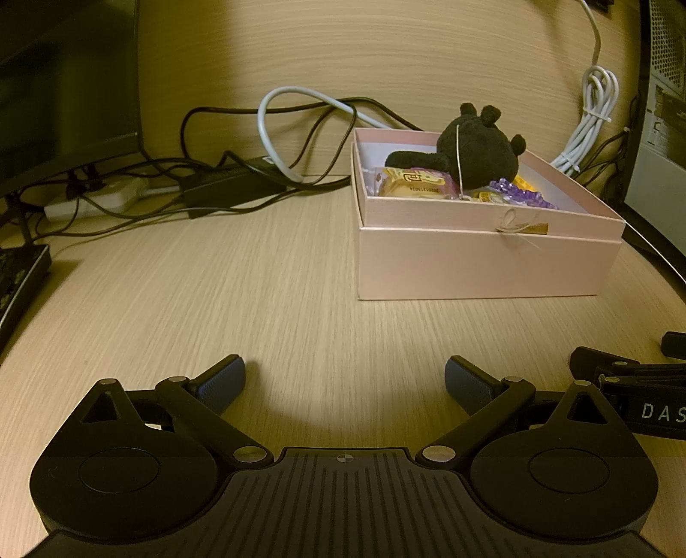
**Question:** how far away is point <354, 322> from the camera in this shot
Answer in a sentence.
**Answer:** The camera sees point <354, 322> at a depth of 8.3 inches.

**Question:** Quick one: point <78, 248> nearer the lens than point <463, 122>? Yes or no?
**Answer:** no

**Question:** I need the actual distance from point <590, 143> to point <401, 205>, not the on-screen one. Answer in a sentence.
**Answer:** The Euclidean distance from point <590, 143> to point <401, 205> measures 14.0 inches.

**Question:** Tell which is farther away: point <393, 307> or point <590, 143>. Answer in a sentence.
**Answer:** Of the two, point <393, 307> and point <590, 143>, the farther is point <590, 143>.

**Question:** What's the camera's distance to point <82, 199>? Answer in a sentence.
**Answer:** The distance from the camera to point <82, 199> is 14.5 inches.

